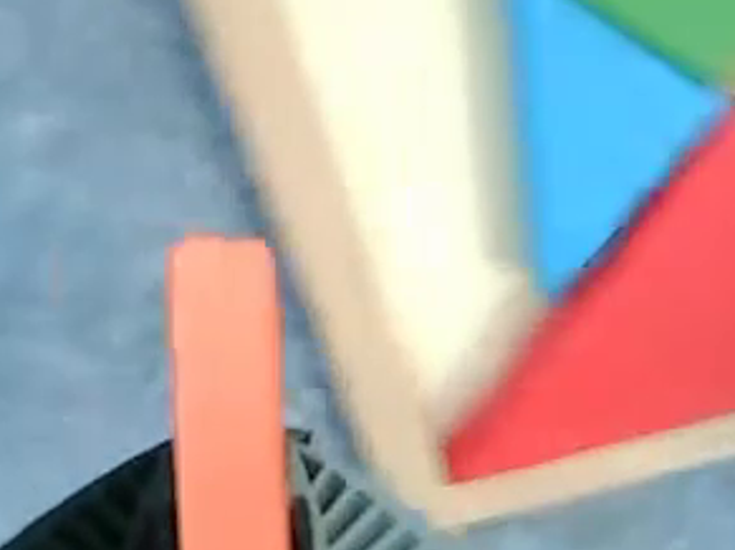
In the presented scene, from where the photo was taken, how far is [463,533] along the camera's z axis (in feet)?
0.62

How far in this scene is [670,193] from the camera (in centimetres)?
15.0

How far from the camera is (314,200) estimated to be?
0.15m

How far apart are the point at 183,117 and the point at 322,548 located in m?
0.07

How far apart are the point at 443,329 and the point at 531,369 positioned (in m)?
0.01

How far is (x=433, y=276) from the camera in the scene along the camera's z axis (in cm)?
16.2

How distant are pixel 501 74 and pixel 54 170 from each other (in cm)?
6.1

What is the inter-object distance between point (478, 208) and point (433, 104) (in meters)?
0.02

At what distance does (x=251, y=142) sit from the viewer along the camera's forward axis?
150mm

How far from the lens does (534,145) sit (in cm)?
14.7

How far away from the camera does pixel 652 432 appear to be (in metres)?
0.17

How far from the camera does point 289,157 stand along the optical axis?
0.494 ft

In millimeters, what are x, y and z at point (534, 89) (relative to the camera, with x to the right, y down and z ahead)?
(20, -23, 143)

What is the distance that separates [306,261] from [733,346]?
0.06 meters

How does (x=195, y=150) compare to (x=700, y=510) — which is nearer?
(x=195, y=150)

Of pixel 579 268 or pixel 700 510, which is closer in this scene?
pixel 579 268

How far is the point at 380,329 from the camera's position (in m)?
0.17

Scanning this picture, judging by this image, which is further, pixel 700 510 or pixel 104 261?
pixel 700 510

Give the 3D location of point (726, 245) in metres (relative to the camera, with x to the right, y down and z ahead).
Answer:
(0.046, -0.004, 0.154)

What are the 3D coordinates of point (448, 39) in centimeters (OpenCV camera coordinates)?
(1.0, -2.9, 14.5)
